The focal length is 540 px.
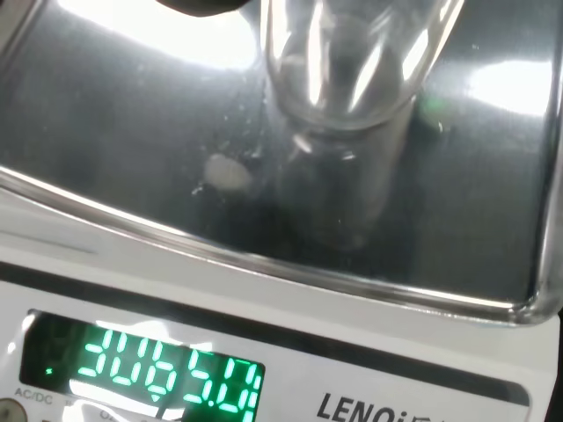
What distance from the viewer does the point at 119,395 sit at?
172 millimetres

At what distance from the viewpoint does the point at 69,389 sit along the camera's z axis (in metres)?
0.173

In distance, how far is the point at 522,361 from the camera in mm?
157

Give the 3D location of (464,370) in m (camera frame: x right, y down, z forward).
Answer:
(0.053, 0.046, 0.158)

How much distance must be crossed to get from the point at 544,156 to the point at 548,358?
0.199ft

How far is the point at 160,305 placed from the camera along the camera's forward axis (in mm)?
168

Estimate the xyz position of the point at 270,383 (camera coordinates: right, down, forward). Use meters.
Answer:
(-0.004, 0.053, 0.165)

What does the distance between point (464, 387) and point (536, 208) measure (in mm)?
57

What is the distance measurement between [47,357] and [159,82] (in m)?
0.096

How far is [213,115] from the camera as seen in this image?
0.175 meters

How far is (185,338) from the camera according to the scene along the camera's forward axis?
6.60 inches

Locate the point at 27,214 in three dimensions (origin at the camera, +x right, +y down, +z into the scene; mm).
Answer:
(-81, 1, 171)

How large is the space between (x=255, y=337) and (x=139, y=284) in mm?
40

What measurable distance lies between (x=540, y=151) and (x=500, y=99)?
21 mm

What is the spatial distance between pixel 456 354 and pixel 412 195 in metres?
0.049

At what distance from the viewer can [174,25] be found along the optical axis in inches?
7.23

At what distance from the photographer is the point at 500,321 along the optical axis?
15.8 cm

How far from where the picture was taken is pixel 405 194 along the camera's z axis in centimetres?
16.6
